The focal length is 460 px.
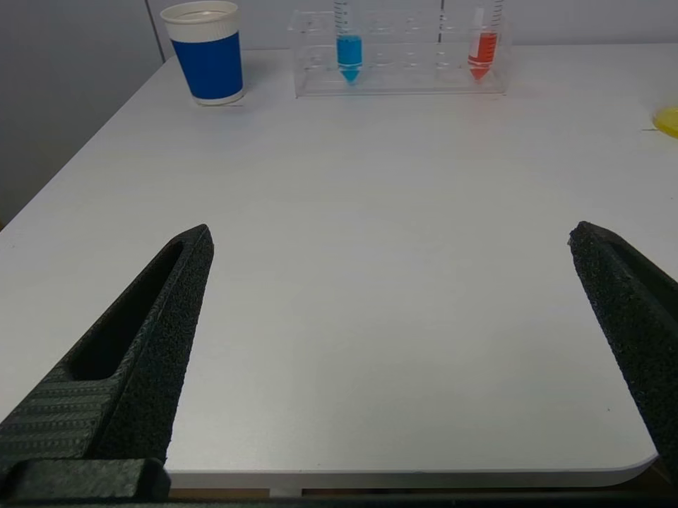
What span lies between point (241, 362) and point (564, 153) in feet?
1.09

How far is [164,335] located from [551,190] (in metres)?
0.34

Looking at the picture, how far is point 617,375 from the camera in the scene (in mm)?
230

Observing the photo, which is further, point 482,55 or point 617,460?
point 482,55

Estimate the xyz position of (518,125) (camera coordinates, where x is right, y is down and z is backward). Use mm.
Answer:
(181, -129, -447)

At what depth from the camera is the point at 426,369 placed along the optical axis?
0.795 ft

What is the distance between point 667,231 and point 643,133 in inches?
6.25

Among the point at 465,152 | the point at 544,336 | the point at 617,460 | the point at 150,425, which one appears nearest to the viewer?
the point at 150,425

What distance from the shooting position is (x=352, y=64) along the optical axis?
1.691ft

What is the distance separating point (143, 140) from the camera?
1.507 feet

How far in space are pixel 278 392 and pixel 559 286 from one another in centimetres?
18.3

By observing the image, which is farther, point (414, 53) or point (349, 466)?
point (414, 53)

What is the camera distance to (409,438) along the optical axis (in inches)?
8.45

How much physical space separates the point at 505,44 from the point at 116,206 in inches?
17.39

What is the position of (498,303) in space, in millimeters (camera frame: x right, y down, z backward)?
(98, 30, -274)

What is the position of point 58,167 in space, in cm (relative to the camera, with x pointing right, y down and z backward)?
(-54.5, -16.9, -91.0)

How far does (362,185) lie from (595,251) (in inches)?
11.18

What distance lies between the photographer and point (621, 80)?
20.53 inches

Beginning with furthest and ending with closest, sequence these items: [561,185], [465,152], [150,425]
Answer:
[465,152] > [561,185] > [150,425]

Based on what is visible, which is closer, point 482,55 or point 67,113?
point 482,55

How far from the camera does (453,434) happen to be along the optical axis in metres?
0.21

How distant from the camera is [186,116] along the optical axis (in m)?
0.49

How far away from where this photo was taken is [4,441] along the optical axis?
6.6 cm
